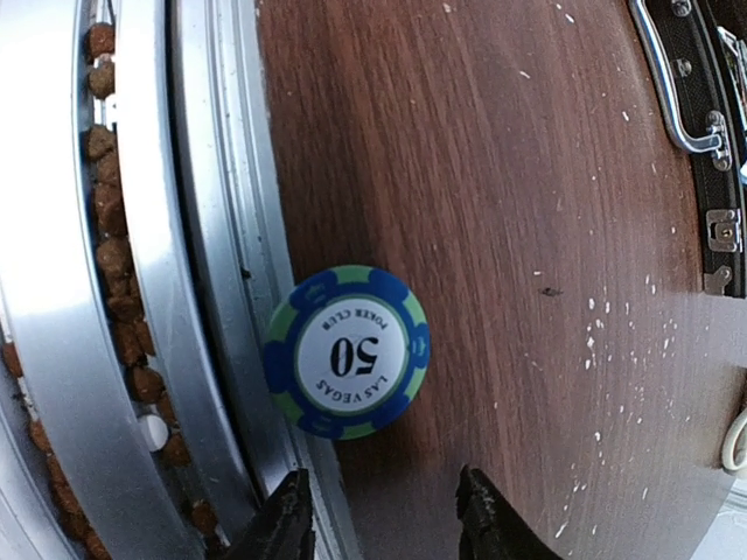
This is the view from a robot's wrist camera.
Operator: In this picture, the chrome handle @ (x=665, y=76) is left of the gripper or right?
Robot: Right
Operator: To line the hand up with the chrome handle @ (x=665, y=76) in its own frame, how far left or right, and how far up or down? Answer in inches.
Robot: Right 6.0 inches and up 4.9 inches
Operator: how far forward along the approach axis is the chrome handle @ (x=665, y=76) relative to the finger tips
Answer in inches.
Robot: 4.8 inches
